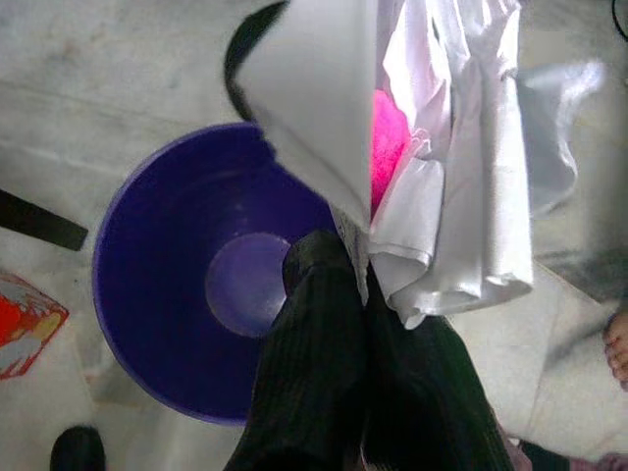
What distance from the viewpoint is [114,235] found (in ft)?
1.13

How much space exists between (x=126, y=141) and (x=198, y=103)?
13.5cm

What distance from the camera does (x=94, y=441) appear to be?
0.57m

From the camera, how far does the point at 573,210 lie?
725mm

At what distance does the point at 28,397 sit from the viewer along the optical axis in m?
0.58

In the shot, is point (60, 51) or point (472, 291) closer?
point (472, 291)

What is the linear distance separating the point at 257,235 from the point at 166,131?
0.23 meters

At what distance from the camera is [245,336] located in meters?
0.60

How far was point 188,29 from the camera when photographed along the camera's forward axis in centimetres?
69.7

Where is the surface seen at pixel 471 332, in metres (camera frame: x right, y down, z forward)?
(0.261, 0.166, 0.659)

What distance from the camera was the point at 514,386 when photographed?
658 mm

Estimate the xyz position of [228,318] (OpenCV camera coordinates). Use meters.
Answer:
(-0.130, 0.132, 0.608)

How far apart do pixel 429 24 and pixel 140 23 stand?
2.507ft

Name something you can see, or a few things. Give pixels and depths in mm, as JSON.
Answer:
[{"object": "white cloth", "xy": [451, 187], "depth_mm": 65}]

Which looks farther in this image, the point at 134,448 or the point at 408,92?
the point at 134,448

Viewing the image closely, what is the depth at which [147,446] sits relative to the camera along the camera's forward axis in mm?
587

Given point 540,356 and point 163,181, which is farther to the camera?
point 540,356

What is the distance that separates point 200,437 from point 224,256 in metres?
0.27
